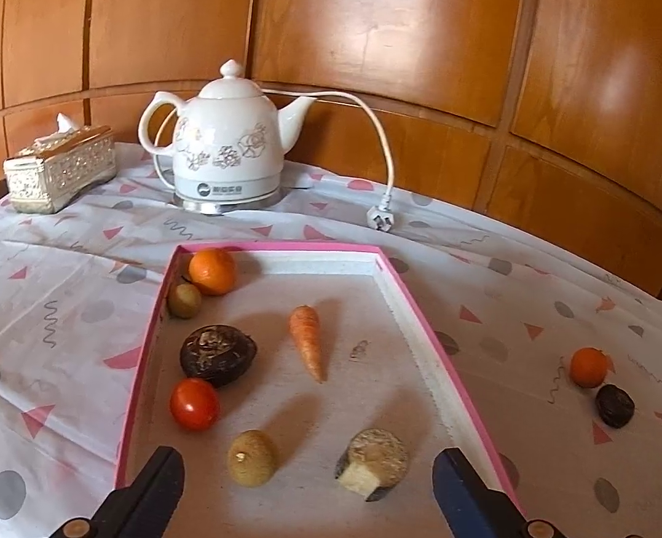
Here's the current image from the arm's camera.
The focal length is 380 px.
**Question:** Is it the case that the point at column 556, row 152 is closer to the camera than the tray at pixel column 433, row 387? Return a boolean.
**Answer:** False

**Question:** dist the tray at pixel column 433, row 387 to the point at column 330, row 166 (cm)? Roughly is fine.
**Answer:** 42 centimeters.

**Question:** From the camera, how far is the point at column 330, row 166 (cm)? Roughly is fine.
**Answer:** 57 centimeters.

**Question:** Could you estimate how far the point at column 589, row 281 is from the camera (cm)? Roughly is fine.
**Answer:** 46 centimeters.

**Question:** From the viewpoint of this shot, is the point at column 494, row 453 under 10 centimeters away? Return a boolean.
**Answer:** False

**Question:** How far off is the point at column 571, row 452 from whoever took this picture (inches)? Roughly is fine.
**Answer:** 8 inches.

